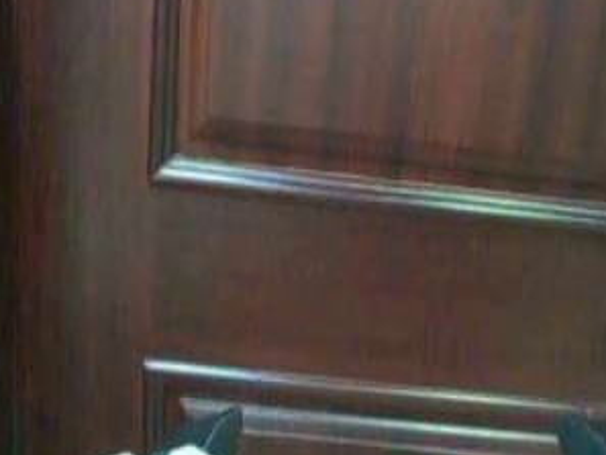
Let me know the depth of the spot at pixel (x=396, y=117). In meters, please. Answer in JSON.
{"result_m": 0.56}
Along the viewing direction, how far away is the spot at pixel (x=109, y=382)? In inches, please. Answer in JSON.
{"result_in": 24}
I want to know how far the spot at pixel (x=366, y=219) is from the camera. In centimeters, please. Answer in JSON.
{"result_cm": 57}
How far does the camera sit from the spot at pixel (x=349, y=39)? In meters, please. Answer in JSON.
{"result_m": 0.56}
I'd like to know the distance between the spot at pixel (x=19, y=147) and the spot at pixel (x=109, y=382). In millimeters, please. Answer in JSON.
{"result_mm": 169}
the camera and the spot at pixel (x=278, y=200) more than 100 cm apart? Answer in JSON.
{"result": false}
